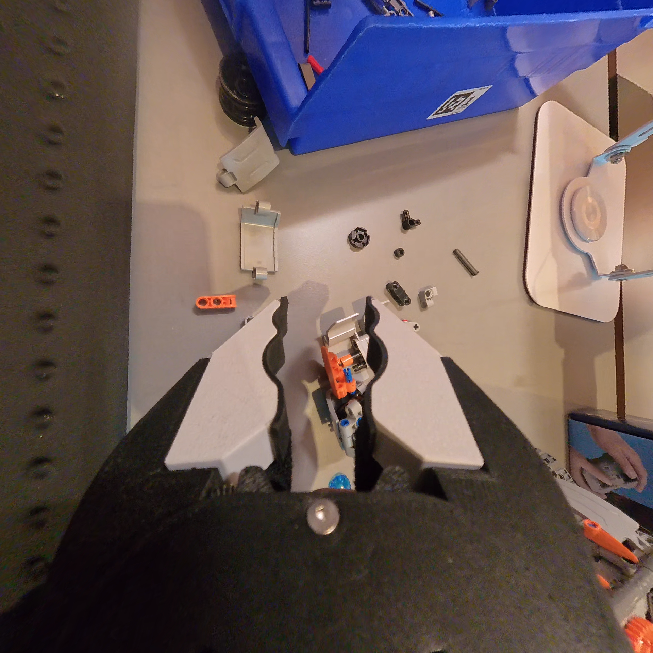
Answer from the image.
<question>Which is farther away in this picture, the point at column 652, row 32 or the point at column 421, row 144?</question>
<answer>The point at column 652, row 32</answer>
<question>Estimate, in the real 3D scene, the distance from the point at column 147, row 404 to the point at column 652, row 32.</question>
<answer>766 millimeters</answer>
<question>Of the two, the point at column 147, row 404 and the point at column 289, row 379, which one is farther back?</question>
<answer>The point at column 289, row 379</answer>
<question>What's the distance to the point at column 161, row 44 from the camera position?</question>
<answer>168 millimeters</answer>
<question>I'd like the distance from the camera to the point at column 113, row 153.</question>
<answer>142 millimeters</answer>
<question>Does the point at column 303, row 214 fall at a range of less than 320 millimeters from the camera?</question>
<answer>Yes</answer>
